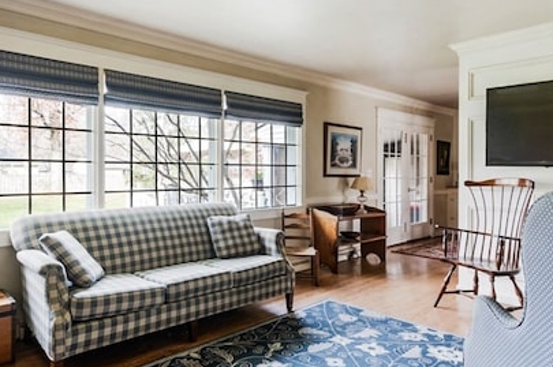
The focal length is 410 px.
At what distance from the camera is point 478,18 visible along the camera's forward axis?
3.48 metres

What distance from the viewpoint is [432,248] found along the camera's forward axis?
6.47 meters

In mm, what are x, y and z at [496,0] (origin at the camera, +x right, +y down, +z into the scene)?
(1529, -1289, 3124)

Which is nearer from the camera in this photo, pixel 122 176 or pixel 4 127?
pixel 4 127

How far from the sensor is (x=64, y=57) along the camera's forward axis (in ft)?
9.74

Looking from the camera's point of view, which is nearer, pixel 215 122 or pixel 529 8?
pixel 529 8

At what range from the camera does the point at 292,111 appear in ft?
16.1

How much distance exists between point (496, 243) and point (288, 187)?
220cm

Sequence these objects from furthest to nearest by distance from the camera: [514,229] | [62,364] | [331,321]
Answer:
[514,229] → [331,321] → [62,364]

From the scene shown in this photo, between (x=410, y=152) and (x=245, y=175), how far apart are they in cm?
357

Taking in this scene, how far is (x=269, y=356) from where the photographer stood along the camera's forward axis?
8.47 ft

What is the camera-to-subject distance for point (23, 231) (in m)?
2.60

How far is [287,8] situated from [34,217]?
7.72 ft

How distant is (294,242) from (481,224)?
77.7 inches

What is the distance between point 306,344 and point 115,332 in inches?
49.1

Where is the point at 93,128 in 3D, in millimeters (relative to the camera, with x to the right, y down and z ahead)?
(-1474, -438, 3185)

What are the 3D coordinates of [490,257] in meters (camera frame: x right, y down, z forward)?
(1.81, 0.63, 3.76)

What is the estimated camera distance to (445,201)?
26.6 feet

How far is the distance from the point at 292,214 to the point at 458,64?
247cm

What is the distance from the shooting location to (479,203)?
420 centimetres

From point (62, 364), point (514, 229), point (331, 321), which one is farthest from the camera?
point (514, 229)

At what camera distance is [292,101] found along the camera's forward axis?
4962mm

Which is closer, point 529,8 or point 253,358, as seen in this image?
point 253,358
